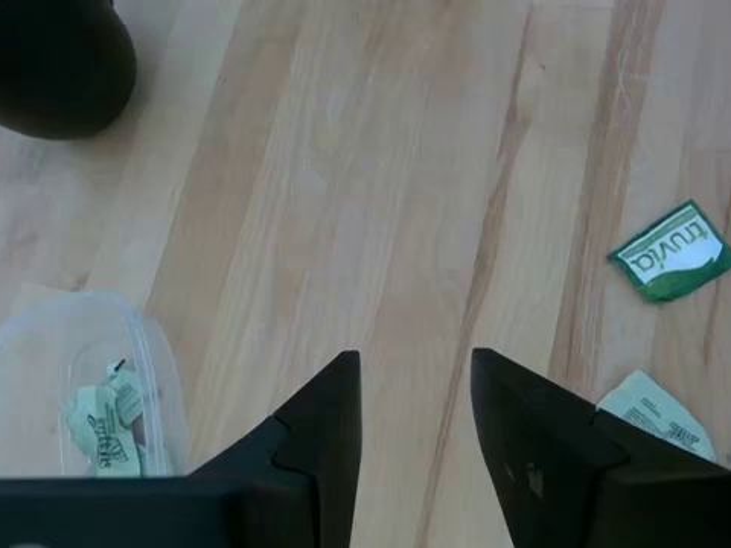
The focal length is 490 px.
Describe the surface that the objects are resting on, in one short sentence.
The objects are resting on a light wooden surface with visible grain.
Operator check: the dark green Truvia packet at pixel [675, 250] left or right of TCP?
right
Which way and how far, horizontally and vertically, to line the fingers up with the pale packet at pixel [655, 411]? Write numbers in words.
right thirteen centimetres, down eight centimetres
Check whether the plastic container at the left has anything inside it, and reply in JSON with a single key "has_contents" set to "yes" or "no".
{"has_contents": "yes"}
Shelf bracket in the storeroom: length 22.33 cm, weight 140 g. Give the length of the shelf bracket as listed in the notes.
22.33 cm
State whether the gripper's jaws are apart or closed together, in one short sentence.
The gripper's jaws are apart.
